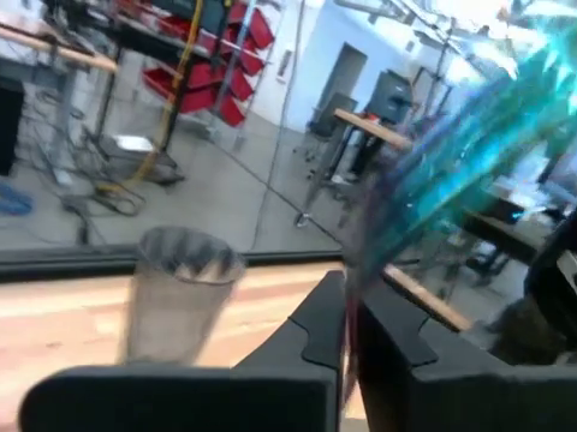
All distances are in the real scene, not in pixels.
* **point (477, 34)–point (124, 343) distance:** 493 centimeters.
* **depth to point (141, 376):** 3 centimeters.
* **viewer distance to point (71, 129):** 272 centimeters.
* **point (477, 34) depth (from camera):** 419 centimeters.
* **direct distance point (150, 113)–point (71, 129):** 147 centimeters.
